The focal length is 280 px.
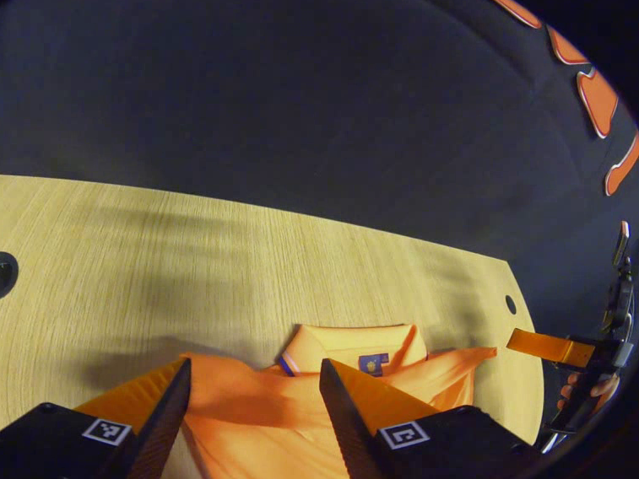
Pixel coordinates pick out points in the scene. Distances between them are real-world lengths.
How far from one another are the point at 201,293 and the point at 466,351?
330 millimetres

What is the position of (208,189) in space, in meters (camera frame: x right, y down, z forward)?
(-0.124, -0.066, 0.282)

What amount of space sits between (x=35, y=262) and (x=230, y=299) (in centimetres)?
20.0

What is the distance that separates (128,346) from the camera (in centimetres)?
15.4

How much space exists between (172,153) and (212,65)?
0.376 ft

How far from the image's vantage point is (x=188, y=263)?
23.2 centimetres

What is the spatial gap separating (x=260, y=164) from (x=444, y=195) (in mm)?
245

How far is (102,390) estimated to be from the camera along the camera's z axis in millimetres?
118

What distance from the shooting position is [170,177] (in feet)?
0.84

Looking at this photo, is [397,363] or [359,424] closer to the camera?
[359,424]

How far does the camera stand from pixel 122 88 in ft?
0.48

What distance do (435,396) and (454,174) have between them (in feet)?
0.95

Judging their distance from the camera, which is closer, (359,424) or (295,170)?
(359,424)

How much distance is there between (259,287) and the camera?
9.95 inches

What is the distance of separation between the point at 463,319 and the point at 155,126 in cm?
49.0

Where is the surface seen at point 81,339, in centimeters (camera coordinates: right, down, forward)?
(-17.8, 8.9, 13.3)

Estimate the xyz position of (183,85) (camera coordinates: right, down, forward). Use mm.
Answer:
(-99, -144, 163)

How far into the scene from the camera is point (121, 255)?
0.659ft

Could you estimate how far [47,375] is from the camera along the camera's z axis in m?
0.09

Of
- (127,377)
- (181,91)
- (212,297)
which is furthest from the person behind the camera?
(212,297)

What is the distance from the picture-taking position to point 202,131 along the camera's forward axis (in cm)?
21.1

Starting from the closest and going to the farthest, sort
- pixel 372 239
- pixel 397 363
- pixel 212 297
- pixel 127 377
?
pixel 127 377 → pixel 212 297 → pixel 397 363 → pixel 372 239

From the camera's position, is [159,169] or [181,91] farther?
[159,169]
